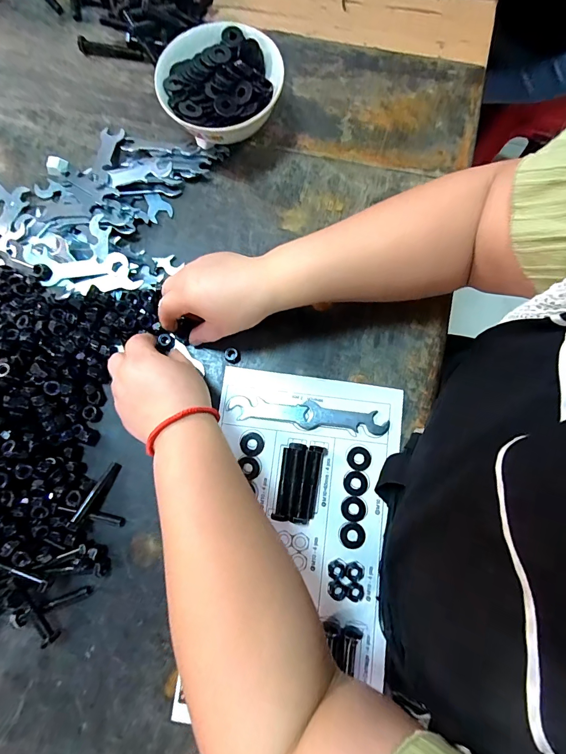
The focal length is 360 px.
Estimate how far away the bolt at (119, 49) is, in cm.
46.3
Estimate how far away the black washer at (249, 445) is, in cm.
37.3
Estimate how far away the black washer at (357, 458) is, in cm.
36.7
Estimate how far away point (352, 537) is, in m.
0.351
